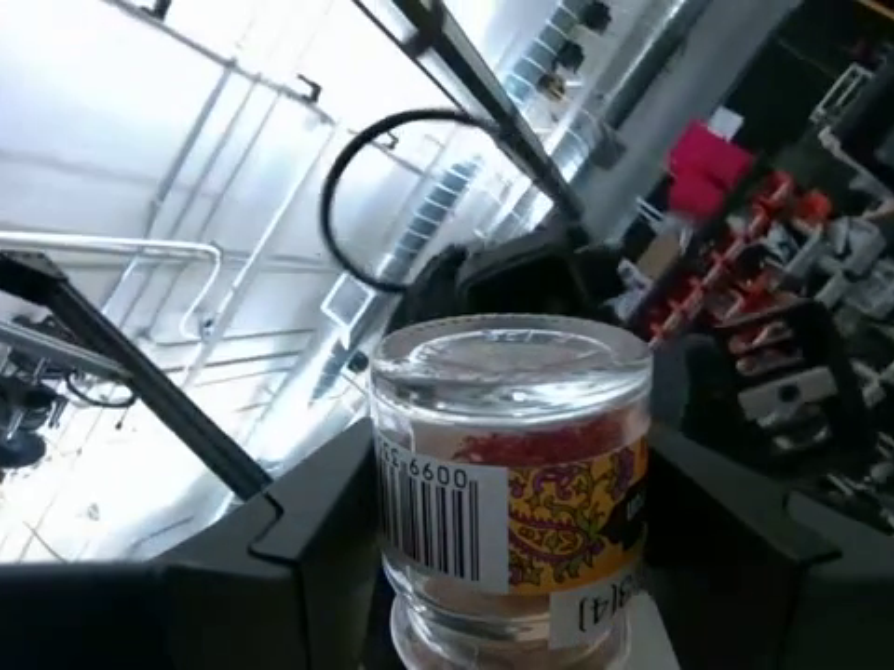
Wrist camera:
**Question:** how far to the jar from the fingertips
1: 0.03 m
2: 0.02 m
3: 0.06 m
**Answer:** 1

